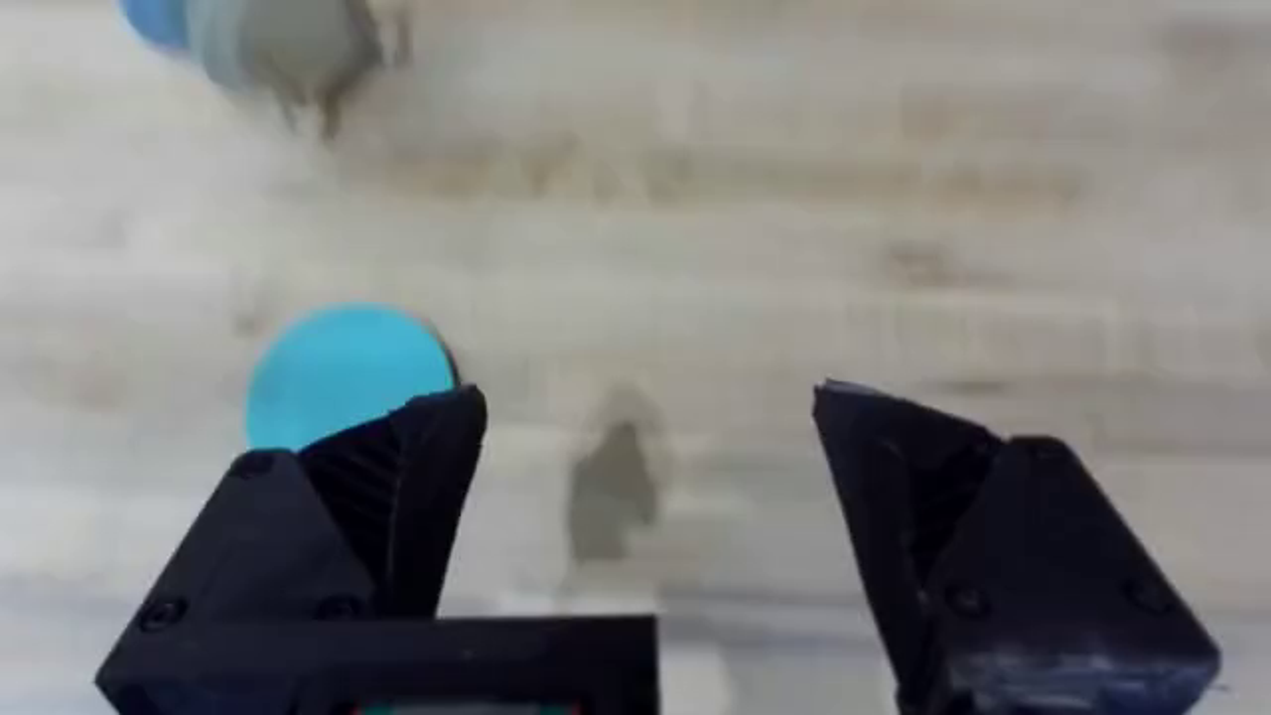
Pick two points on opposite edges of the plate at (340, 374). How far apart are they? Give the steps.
Real span ≈ 10.8 cm
Edge pixels: (246, 404), (431, 331)
Apparent span = √((431 − 246)² + (404 − 331)²) = 199 px
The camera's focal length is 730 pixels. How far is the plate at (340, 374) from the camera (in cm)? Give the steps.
Distance = focal length × real span / apparent span = 730 × 10.8 / 199 = 39.6 cm
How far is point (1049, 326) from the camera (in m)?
0.405
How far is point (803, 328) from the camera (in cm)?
40.8
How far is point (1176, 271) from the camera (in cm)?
41.1
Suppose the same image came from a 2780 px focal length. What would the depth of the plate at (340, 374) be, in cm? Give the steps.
Distance = focal length × real span / apparent span = 2780 × 10.8 / 199 = 150.9 cm
